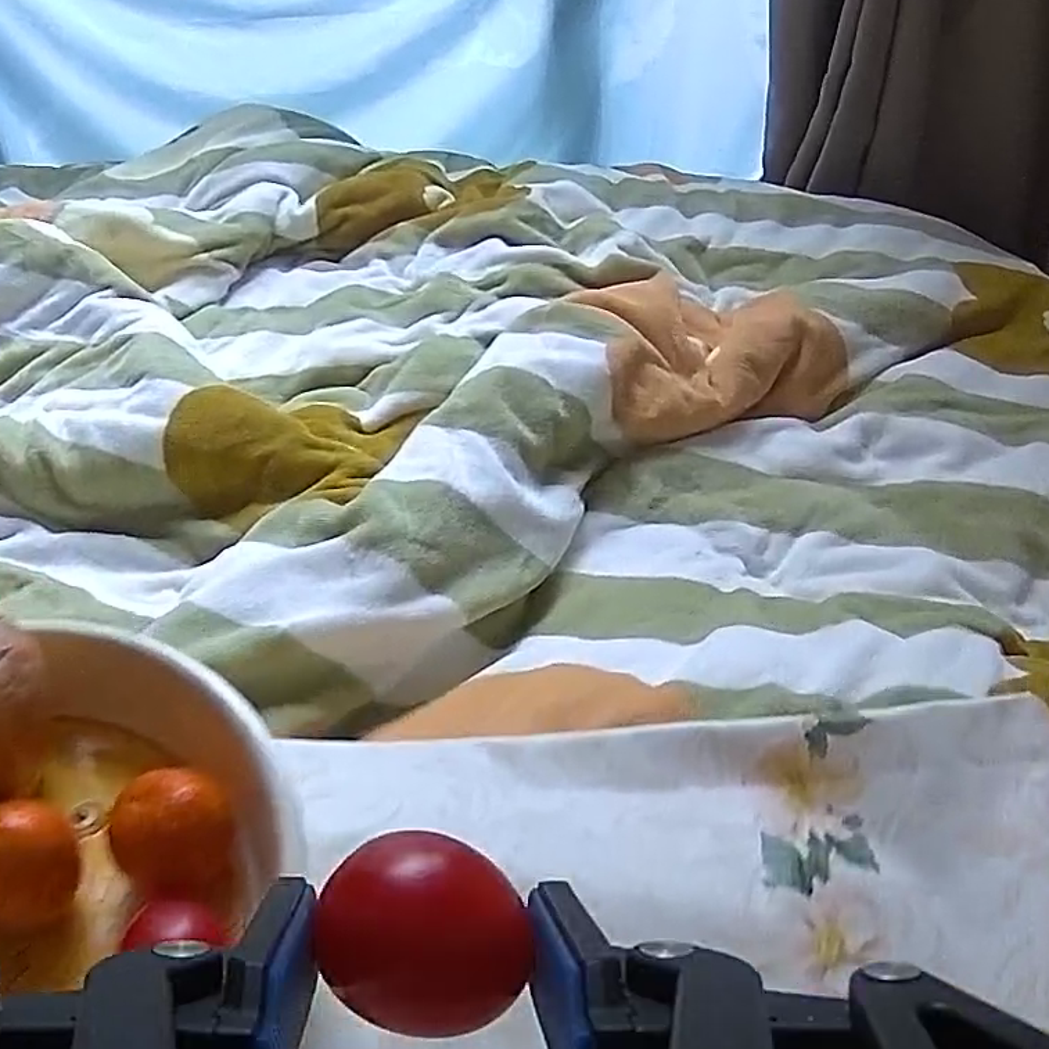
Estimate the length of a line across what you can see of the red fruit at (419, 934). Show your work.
Physical span ≈ 2.9 cm
Edges: (345, 860), (500, 1015)
Apparent span = √((500 - 345)² + (1015 - 860)²) = 219 px
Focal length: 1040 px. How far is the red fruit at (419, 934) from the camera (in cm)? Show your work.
Depth = focal length × physical span / apparent span = 1040 × 2.9 / 219 = 13.8 cm
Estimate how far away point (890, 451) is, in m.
0.690
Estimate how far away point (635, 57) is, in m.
1.173
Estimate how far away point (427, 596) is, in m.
0.554
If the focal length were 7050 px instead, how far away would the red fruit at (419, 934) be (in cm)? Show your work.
Depth = focal length × physical span / apparent span = 7050 × 2.9 / 219 = 93.4 cm
